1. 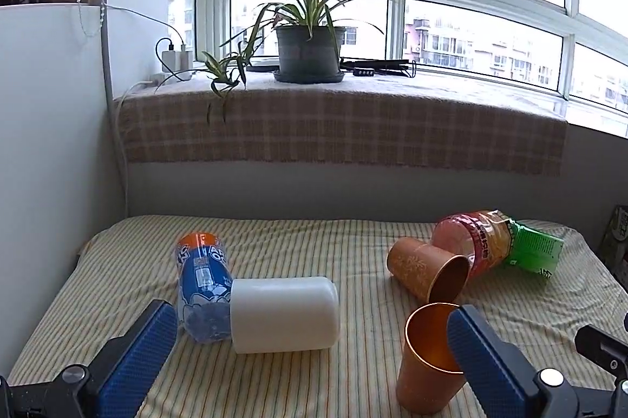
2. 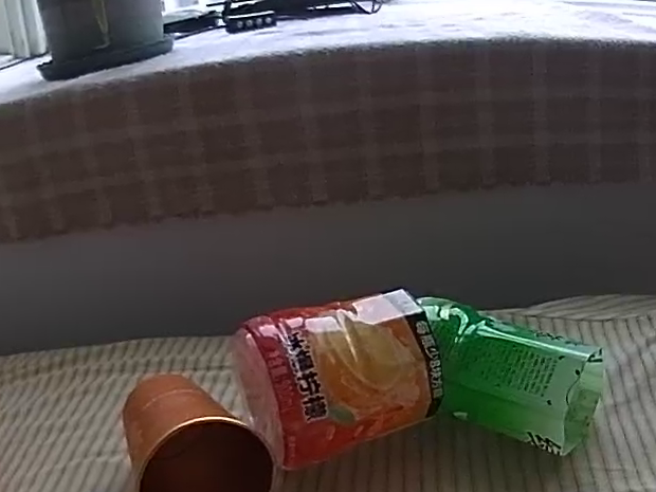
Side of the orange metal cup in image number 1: right.
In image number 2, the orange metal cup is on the left.
